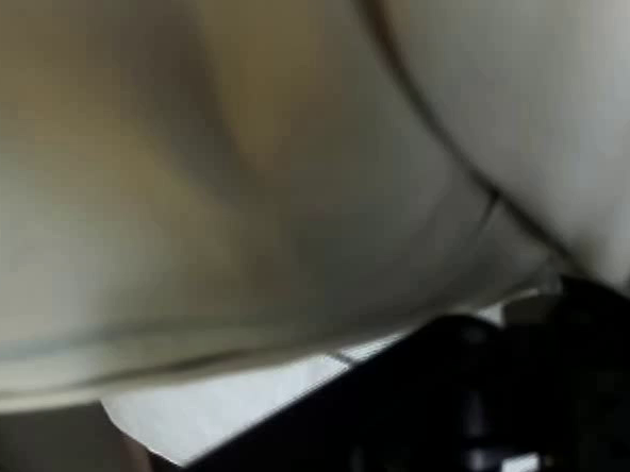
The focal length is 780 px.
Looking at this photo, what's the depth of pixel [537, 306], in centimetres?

It's 13.2 centimetres away.

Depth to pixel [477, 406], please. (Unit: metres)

The camera is 0.116 metres from pixel [477, 406].

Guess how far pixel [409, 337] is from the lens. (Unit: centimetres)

It's roughly 11.9 centimetres from the lens.

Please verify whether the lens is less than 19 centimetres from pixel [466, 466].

yes

